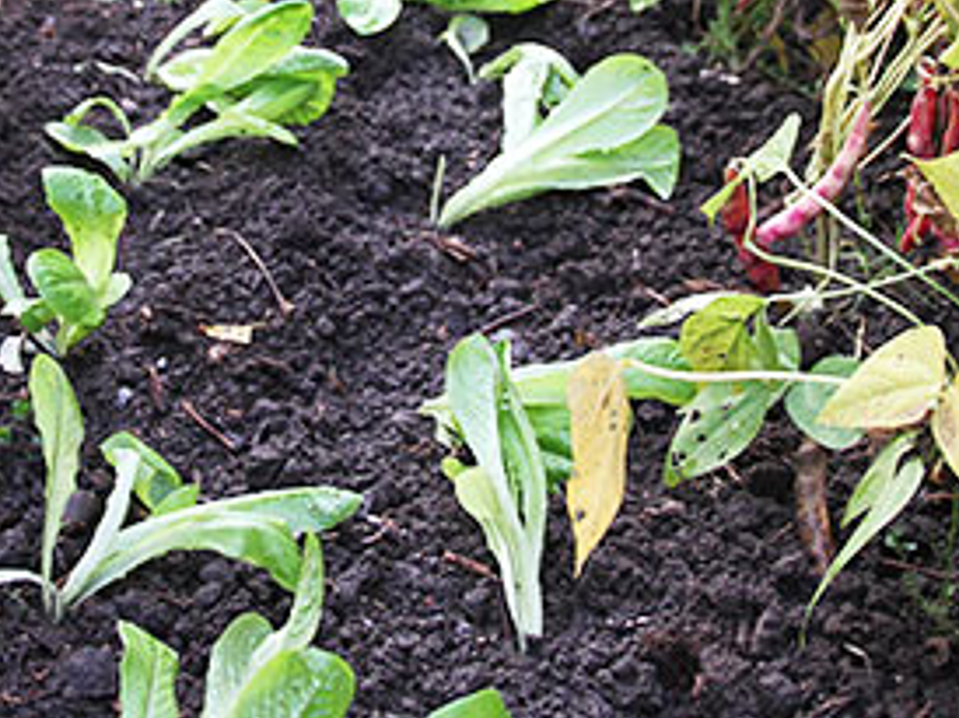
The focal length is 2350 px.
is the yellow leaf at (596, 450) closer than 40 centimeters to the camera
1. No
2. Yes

1

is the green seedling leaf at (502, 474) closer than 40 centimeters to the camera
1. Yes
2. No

2

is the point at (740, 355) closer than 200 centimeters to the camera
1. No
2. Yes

2

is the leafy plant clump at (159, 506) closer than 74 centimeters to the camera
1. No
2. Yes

1

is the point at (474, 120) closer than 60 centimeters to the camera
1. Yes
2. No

2

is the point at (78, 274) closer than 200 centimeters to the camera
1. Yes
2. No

1

